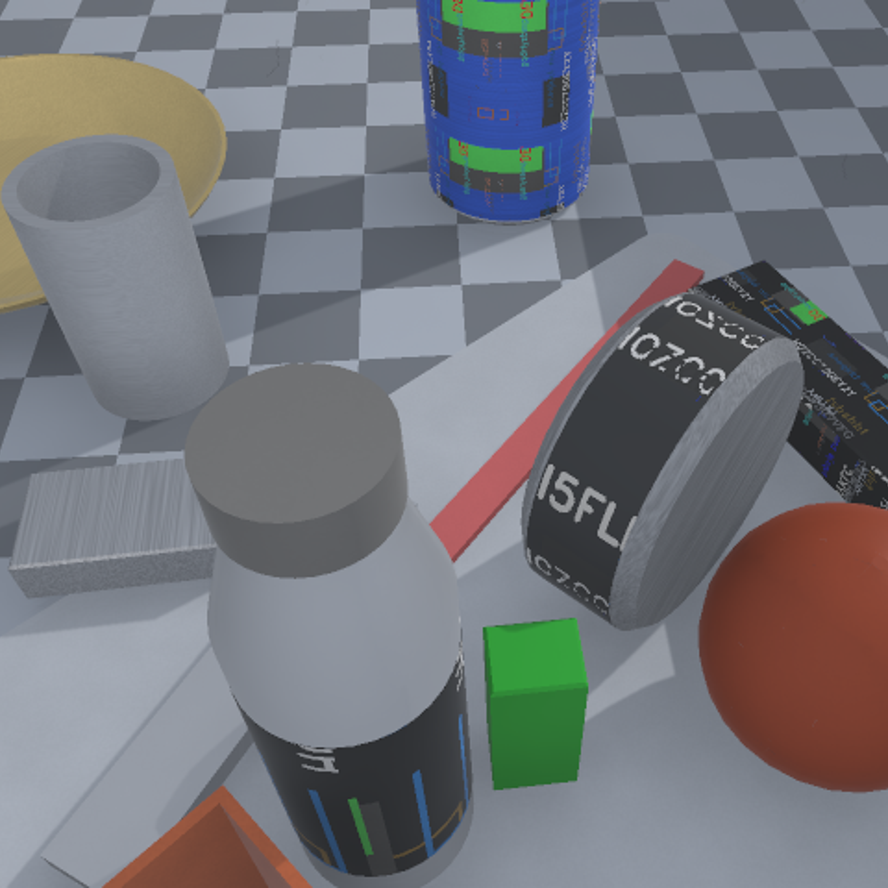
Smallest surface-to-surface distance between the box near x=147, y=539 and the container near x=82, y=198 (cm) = 3
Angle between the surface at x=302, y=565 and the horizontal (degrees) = 90
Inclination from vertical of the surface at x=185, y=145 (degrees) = 59
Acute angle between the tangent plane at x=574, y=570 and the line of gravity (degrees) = 1
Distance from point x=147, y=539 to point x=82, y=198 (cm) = 11
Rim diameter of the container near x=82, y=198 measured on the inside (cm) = 4
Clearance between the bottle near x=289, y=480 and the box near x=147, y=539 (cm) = 6
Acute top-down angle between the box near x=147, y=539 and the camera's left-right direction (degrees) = 5
